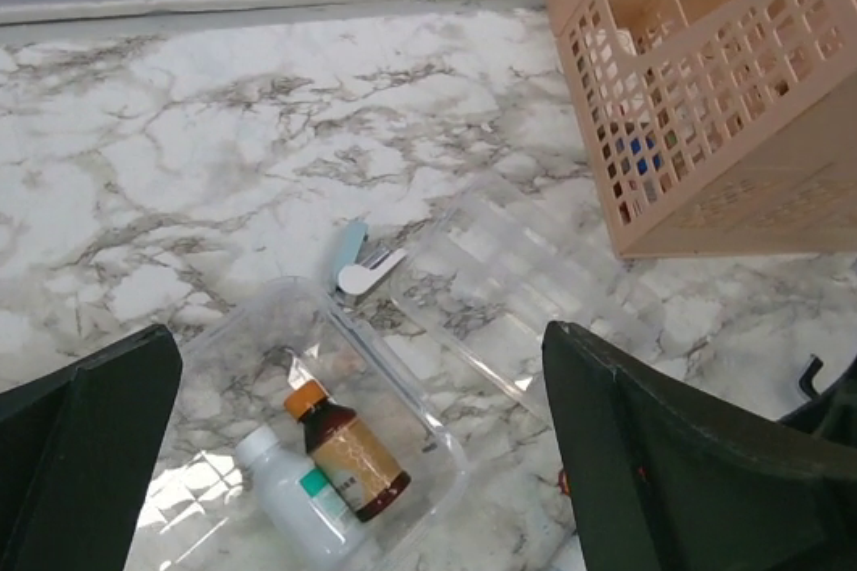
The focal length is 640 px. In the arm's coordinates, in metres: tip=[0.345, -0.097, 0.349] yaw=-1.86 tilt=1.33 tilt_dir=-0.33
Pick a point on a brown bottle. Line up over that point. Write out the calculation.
Brown bottle: pixel (357, 463)
Going straight down, the gripper lands at: (287, 480)
Gap right in the picture ≈ 0.046 m
Gap up in the picture ≈ 0.011 m
Picture right, in the arm's axes = (cos(yaw), sin(yaw)) = (cos(-1.86), sin(-1.86)) = (-0.285, -0.958)
Picture up, in the arm's axes = (-sin(yaw), cos(yaw)) = (0.958, -0.285)
Move = gap right × picture right + gap up × picture up = 0.046 × (-0.285, -0.958) + 0.011 × (0.958, -0.285) = (-0.003, -0.047) m
New position = tip + move = (0.345, -0.097) + (-0.003, -0.047) = (0.342, -0.144) m
Distance to move = √((-0.003)² + (-0.047)²) = 0.047 m
Lined up before moving (within 0.02 m)? 0.047 ≥ 0.02, so no
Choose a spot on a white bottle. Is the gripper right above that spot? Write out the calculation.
White bottle: pixel (307, 508)
Going straight down, the gripper lands at: (287, 480)
Gap right in the picture ≈ 0.014 m
Gap up in the picture ≈ -0.017 m
Picture right, in the arm's axes = (cos(yaw), sin(yaw)) = (cos(-1.86), sin(-1.86)) = (-0.285, -0.958)
Picture up, in the arm's axes = (-sin(yaw), cos(yaw)) = (0.958, -0.285)
Move = gap right × picture right + gap up × picture up = 0.014 × (-0.285, -0.958) + (-0.017) × (0.958, -0.285) = (-0.020, -0.009) m
New position = tip + move = (0.345, -0.097) + (-0.020, -0.009) = (0.325, -0.106) m
Distance to move = √((-0.020)² + (-0.009)²) = 0.022 m
Lined up (within 0.02 m)? 0.022 ≥ 0.02, so no
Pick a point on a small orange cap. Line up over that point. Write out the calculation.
Small orange cap: pixel (310, 394)
Going straight down, the gripper lands at: (287, 480)
Gap right in the picture ≈ 0.013 m
Gap up in the picture ≈ 0.057 m
Picture right, in the arm's axes = (cos(yaw), sin(yaw)) = (cos(-1.86), sin(-1.86)) = (-0.285, -0.958)
Picture up, in the arm's axes = (-sin(yaw), cos(yaw)) = (0.958, -0.285)
Move = gap right × picture right + gap up × picture up = 0.013 × (-0.285, -0.958) + 0.057 × (0.958, -0.285) = (0.051, -0.029) m
New position = tip + move = (0.345, -0.097) + (0.051, -0.029) = (0.396, -0.126) m
Distance to move = √(0.051² + (-0.029)²) = 0.059 m
Lined up before moving (within 0.02 m)? 0.059 ≥ 0.02, so no
